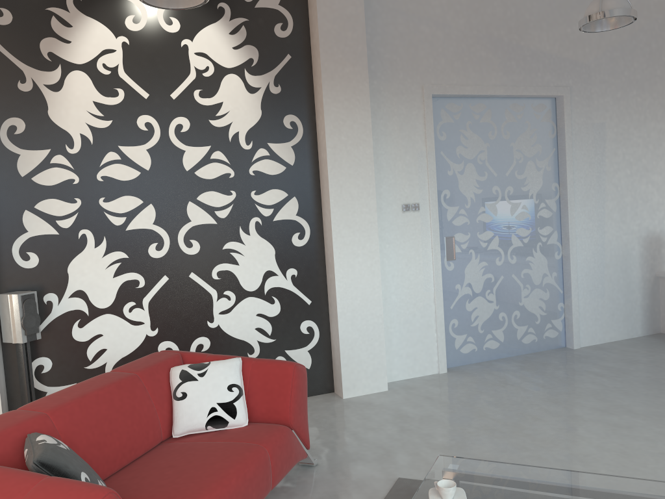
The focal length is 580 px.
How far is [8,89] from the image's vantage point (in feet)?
12.9

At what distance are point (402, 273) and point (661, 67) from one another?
361 cm

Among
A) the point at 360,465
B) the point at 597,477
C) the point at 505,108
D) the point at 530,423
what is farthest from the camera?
the point at 505,108

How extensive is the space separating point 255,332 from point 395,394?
4.05 feet

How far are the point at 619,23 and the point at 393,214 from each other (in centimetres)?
220

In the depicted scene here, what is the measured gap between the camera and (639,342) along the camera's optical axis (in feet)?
19.0

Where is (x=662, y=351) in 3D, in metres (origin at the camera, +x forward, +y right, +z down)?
(5.38, 3.08, 0.96)

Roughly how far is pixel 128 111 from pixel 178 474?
271 cm

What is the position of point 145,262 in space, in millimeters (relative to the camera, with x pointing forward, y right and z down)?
(4271, -1389, 99)

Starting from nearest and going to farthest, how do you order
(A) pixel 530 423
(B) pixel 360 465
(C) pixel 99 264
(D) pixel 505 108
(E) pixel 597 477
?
(E) pixel 597 477, (B) pixel 360 465, (A) pixel 530 423, (C) pixel 99 264, (D) pixel 505 108

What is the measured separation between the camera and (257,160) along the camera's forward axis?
178 inches

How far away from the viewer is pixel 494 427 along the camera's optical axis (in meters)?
3.86

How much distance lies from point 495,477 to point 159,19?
12.3 feet

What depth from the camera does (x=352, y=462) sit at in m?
3.46

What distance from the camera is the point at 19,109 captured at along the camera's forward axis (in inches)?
155

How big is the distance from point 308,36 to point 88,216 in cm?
220

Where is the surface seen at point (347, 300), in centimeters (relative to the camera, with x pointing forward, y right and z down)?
(463, 12, 41)

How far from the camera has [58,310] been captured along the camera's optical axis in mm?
4081

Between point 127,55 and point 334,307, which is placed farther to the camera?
point 334,307

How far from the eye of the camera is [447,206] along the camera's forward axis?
5.25 metres

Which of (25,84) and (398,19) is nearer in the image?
(25,84)

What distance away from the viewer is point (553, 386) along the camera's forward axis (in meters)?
4.61

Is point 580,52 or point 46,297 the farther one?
point 580,52
